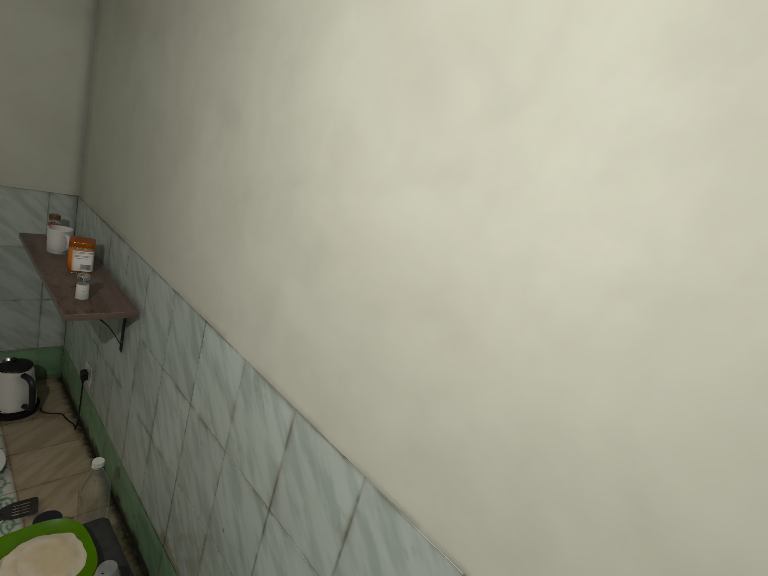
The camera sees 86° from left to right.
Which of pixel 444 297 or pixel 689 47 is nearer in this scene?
pixel 689 47

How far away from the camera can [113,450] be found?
1533 millimetres

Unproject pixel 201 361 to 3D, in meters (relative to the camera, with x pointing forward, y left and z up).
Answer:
(1.059, 0.470, -0.189)

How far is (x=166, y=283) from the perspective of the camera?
1.202m

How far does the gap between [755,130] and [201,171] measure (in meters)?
1.070

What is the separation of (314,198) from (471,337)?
0.399m

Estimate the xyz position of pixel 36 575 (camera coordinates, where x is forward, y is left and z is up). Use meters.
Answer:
(1.044, 0.883, -0.731)

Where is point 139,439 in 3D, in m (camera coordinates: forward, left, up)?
(1.355, 0.806, -0.500)

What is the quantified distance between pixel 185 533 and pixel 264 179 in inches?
38.79

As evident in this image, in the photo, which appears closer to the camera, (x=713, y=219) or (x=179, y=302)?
(x=713, y=219)

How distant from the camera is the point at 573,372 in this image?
1.525 feet

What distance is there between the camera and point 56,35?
5.208 feet

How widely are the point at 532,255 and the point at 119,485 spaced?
1691 millimetres

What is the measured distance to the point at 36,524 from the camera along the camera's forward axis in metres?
1.157

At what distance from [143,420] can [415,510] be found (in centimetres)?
109.8

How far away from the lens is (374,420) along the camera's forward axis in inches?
26.23

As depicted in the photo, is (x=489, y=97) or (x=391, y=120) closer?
(x=489, y=97)

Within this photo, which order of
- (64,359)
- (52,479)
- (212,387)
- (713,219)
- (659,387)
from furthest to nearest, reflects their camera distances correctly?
(64,359), (52,479), (212,387), (659,387), (713,219)

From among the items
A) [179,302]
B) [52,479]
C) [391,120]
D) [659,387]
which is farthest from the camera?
[52,479]

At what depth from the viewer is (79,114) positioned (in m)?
1.726

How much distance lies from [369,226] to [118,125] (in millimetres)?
1326

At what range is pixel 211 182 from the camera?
3.357ft

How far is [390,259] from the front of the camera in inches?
25.26
